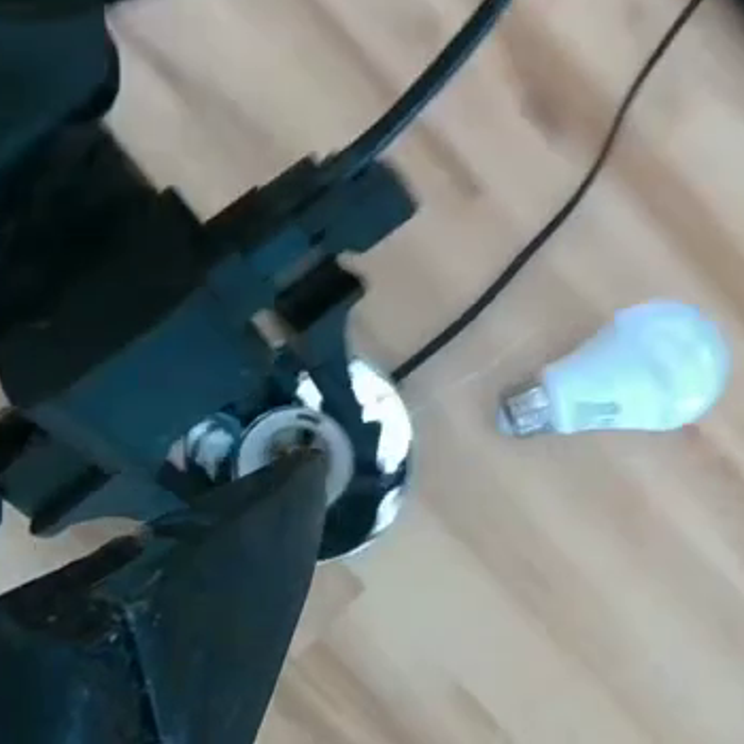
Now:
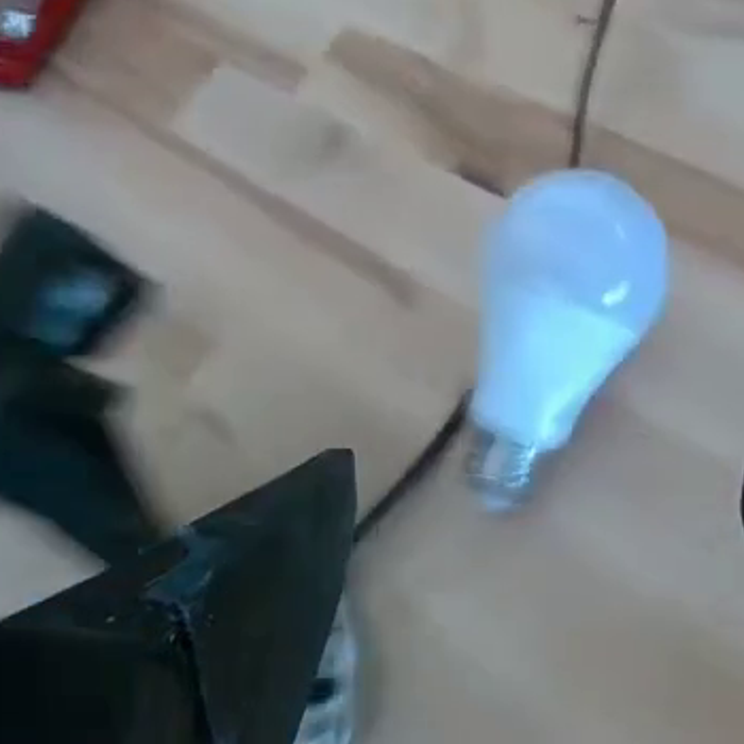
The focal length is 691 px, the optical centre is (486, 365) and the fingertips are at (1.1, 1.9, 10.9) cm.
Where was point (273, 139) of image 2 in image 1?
[376, 2]
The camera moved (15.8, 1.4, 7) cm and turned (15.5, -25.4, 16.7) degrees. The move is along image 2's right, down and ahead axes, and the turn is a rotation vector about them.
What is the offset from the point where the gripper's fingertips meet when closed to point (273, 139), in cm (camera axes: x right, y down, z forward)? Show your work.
Same point in image 1: (376, 2)
Lens distortion: small
With the camera's turn undone = (376, 2) rotated by (-15.5, 25.4, -16.7) degrees = (615, 214)
Parallax in x = 615 - 273 = 342 px
Pixels from centre = 615 - 486 = 129 px
Depth = (focal length * move right - pixels from centre * move ahead) / parallax = (691 * 15.8 - 129 * 7) / 342 = (10917.8 - 903) / 342 = 10014.8 / 342 = 29.3 cm
Right of the camera = (x - centre x) * depth / focal length = (273 - 486) * 29.3 / 691 = -9.0 cm
Down from the camera = (y - centre y) * depth / focal length = (139 - 365) * 29.3 / 691 = -9.6 cm
Offset = (right, down, depth) - fingertips = (-9.0, -9.6, 29.3) - (1.1, 1.9, 10.9) = (-10.1, -11.5, 18.4) cm
Would closing now pinch that exact spot? no
